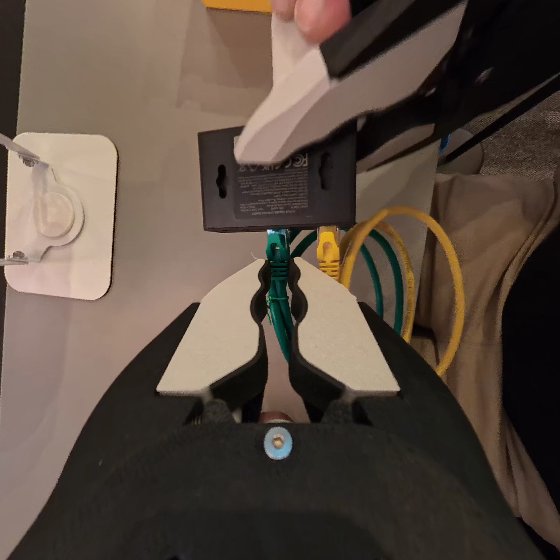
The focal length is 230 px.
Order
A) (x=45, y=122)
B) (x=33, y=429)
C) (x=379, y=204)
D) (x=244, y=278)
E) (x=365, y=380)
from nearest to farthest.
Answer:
(x=365, y=380)
(x=244, y=278)
(x=379, y=204)
(x=45, y=122)
(x=33, y=429)

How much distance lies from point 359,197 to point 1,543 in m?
0.75

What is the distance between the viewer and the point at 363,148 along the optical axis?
129 millimetres

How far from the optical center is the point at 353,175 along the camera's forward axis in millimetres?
111

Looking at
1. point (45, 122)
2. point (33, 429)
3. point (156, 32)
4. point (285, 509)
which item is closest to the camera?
point (285, 509)

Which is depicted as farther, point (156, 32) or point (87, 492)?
point (156, 32)

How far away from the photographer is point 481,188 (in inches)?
12.21

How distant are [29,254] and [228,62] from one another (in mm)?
381

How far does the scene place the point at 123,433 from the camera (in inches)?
2.13

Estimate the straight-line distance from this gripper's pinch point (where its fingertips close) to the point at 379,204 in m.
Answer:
0.20

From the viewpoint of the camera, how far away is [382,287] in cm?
29.0

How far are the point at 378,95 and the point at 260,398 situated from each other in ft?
1.06

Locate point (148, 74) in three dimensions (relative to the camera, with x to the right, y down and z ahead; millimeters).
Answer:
(-175, -273, 313)

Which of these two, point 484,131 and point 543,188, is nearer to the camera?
point 543,188

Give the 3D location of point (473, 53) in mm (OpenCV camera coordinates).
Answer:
(69, -81, 84)

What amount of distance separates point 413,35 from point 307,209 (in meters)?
0.07

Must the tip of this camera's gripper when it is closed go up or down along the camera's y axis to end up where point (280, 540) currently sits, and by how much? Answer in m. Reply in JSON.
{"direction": "down", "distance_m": 0.052}

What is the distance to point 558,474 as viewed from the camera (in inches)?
9.32

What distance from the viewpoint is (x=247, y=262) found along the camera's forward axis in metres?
0.31

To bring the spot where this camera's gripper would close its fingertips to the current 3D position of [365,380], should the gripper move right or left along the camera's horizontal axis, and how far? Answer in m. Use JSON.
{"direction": "right", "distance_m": 0.023}

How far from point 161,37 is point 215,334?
42.9 cm

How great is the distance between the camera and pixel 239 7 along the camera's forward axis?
0.29 m

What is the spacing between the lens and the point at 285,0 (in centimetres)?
8.6

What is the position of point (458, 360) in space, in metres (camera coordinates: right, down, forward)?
(0.226, 0.102, 0.297)

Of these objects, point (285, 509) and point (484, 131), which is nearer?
point (285, 509)

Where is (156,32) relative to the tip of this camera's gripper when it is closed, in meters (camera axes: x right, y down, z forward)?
(-0.163, -0.316, 0.166)

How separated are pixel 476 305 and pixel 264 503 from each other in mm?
353
